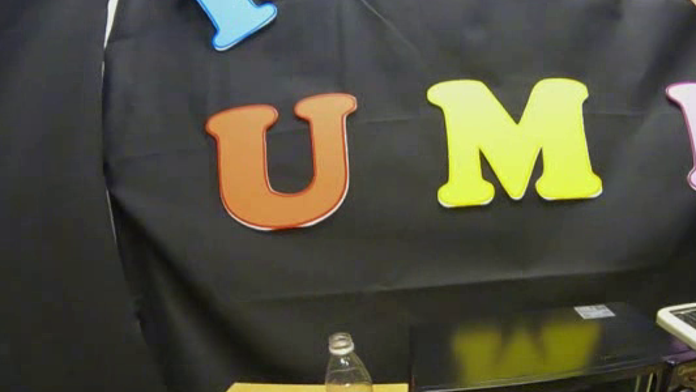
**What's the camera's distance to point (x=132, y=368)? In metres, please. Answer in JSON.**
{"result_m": 0.761}

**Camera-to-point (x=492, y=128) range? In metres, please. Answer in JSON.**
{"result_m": 0.777}

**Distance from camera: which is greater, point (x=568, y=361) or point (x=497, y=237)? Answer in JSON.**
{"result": "point (x=497, y=237)"}

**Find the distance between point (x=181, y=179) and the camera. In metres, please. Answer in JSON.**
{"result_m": 0.841}

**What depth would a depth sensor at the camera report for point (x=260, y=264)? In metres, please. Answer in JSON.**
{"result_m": 0.816}

